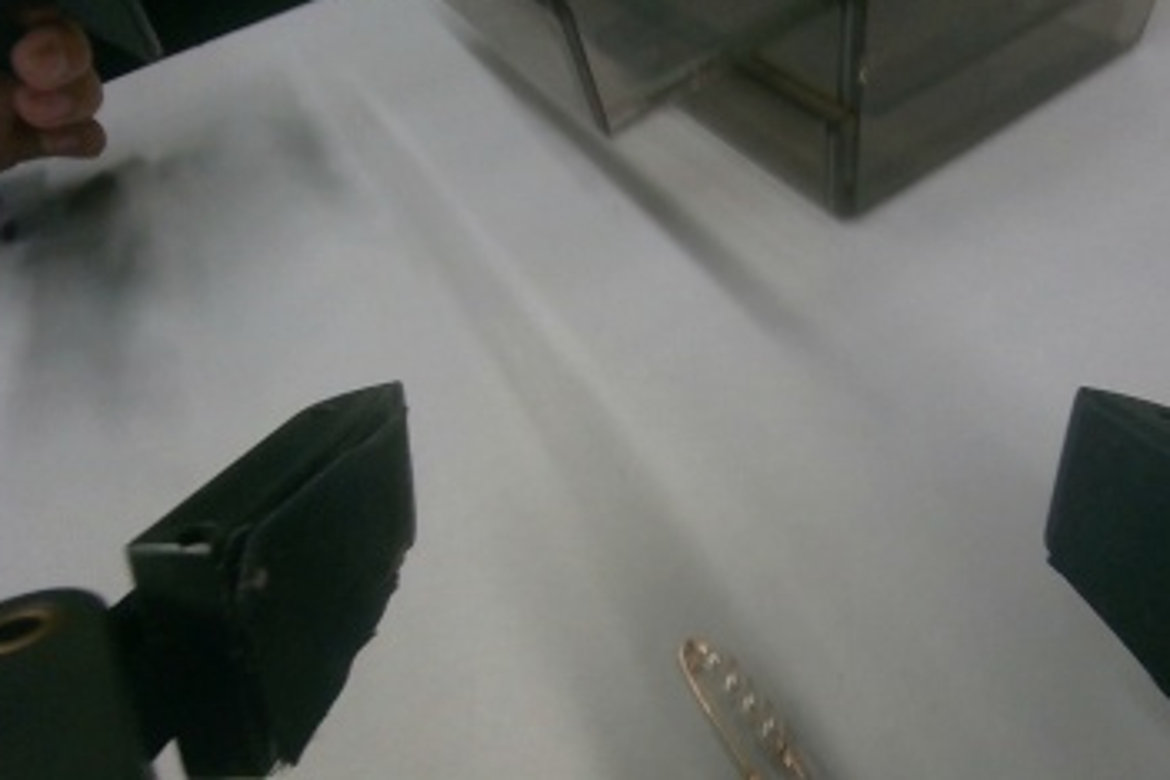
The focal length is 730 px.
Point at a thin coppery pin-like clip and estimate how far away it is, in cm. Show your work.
Pixel: (751, 731)
Edges: (717, 729), (766, 700)
Size in the image = sqrt((766 - 717)**2 + (729 - 700)**2) = 57 px
Real size ~ 1.1 cm
Distance from the camera = focal length * real size / size in the image = 730 * 1.1 / 57 = 14.1 cm
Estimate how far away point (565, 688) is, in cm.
15.6
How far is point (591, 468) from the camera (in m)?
0.188
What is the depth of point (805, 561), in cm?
16.4
